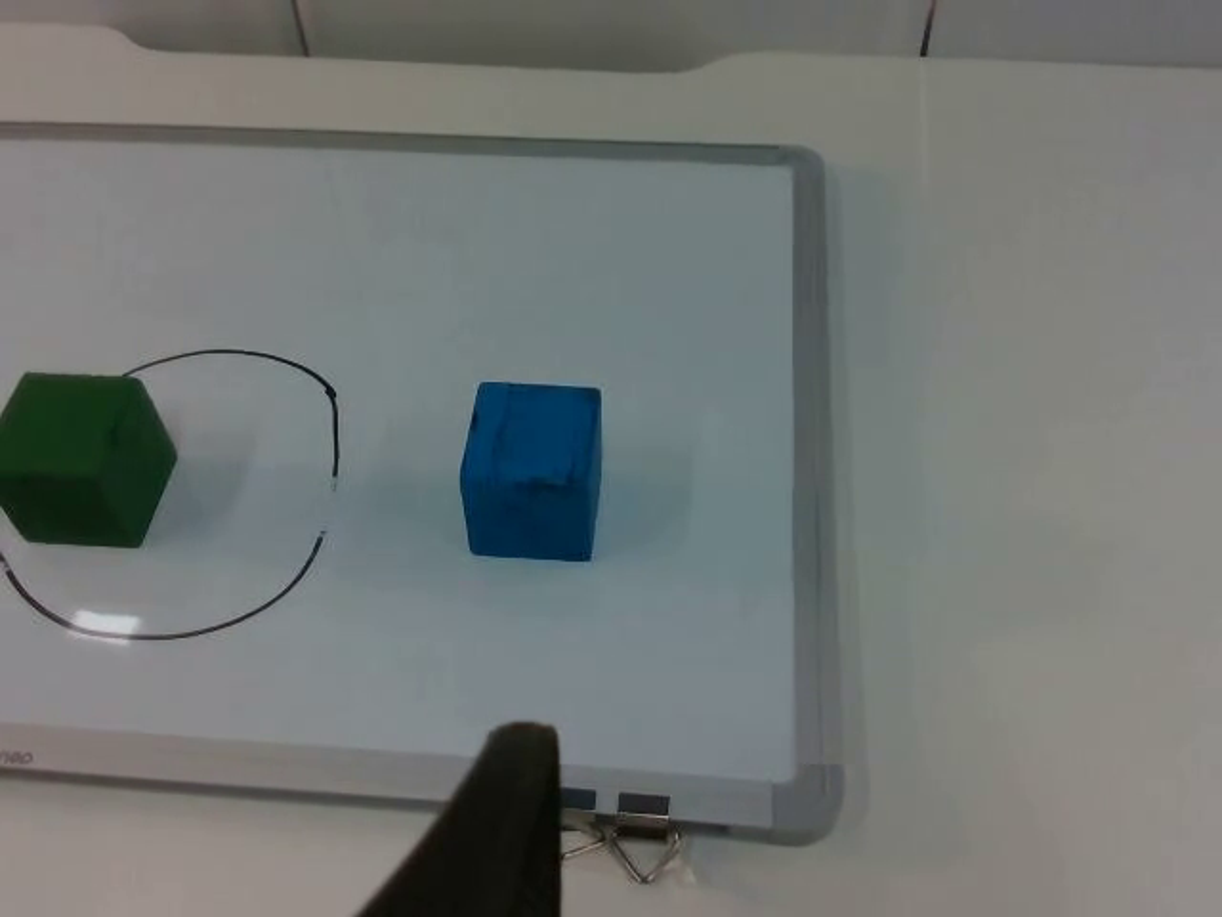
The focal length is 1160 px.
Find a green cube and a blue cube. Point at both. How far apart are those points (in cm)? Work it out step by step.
Green cube: at (83, 461), depth ≈ 43.5 cm
Blue cube: at (537, 472), depth ≈ 41.8 cm
Offset across the image ≈ 16.9 cm
Depth offset = 43.5 − 41.8 = 1.7 cm
Distance = √(offset across the image² + depth offset²) = √(16.9² + 1.7²) = 17.0 cm
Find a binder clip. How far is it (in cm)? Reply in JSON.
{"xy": [640, 845], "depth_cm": 38.8}
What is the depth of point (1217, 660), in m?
0.424
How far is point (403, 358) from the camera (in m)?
0.531
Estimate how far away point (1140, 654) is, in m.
0.426
